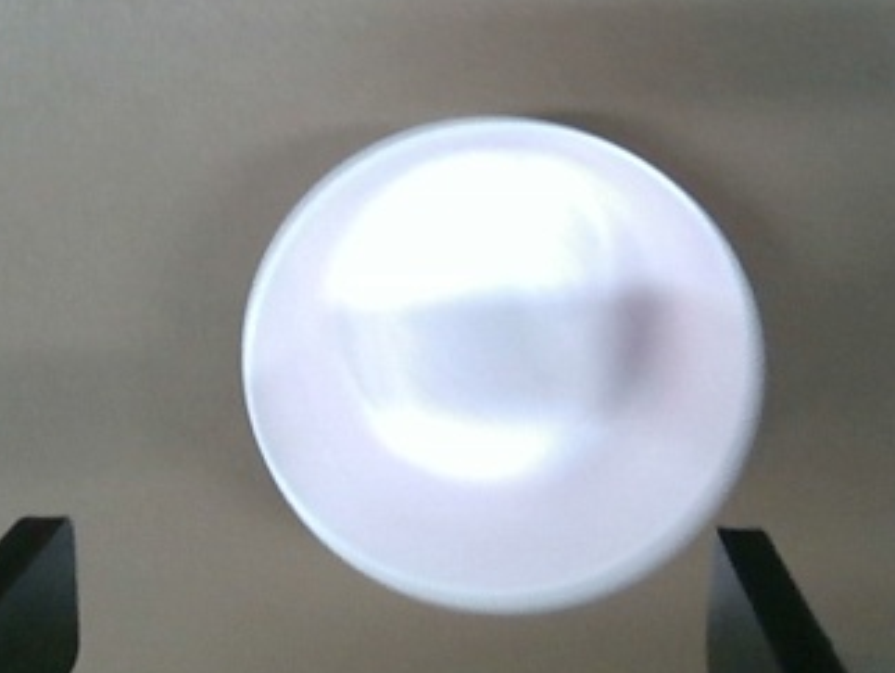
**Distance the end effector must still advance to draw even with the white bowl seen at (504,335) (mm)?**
Around 124 millimetres

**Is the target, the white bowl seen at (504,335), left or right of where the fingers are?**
Right

